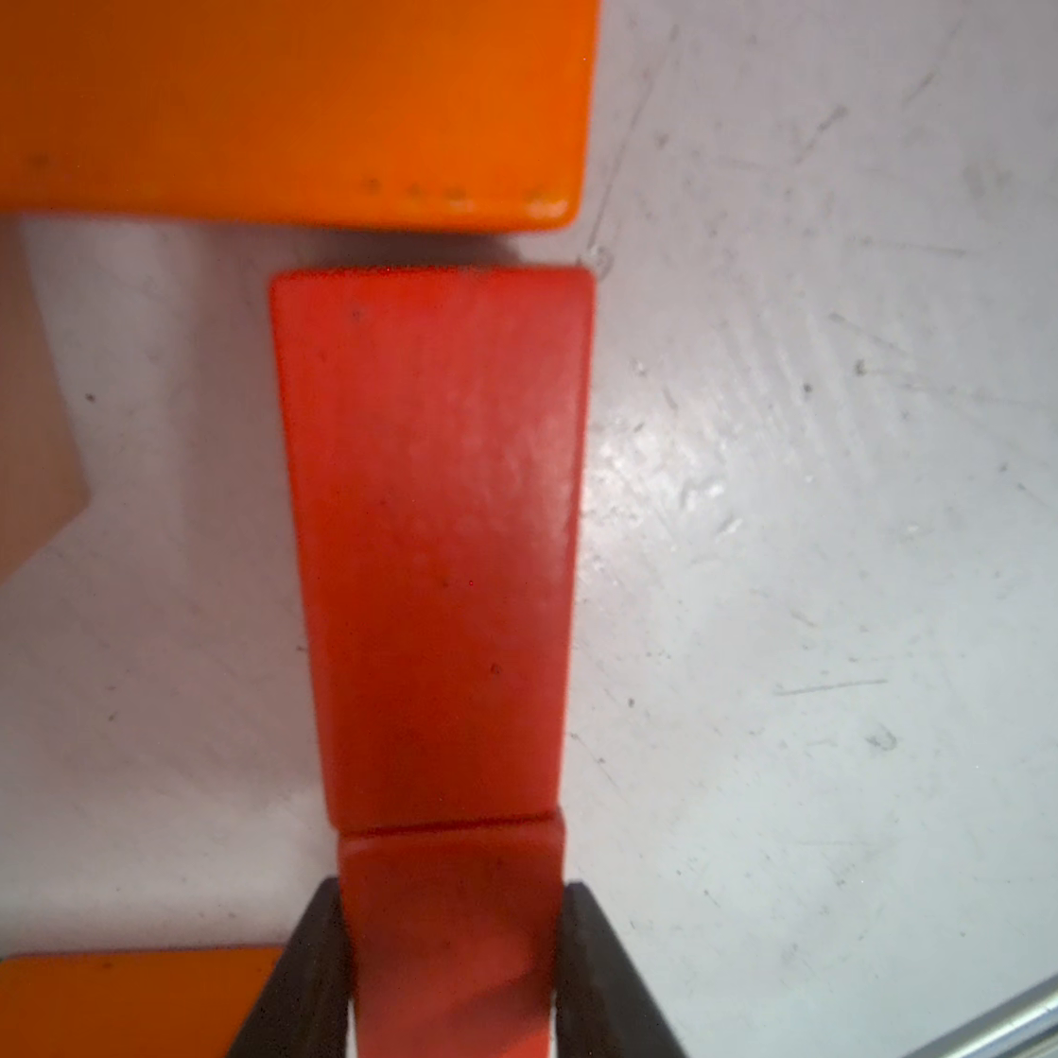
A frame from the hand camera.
The estimate for the length of the small red block near 433,364 is 2.3 in.
Comparing the small red block near 433,364 with the orange brick near 98,1037, the object at greater depth is the orange brick.
distance from the orange brick near 98,1037 to the small red block near 433,364 is roughly 4.8 in
For the small red block near 433,364, the width is 1.1 in.
